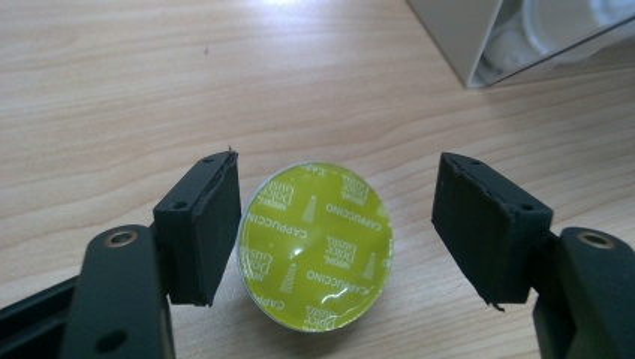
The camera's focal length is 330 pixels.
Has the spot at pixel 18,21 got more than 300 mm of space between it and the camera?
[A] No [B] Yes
A
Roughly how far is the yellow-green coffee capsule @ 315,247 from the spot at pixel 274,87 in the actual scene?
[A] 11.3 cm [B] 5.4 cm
A
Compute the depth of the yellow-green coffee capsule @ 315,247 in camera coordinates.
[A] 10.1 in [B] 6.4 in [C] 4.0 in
C
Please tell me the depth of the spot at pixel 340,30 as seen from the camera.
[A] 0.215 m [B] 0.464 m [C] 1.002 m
A
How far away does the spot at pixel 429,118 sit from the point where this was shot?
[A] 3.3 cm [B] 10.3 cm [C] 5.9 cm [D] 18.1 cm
D
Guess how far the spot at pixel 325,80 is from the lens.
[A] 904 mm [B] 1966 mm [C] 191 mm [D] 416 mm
C
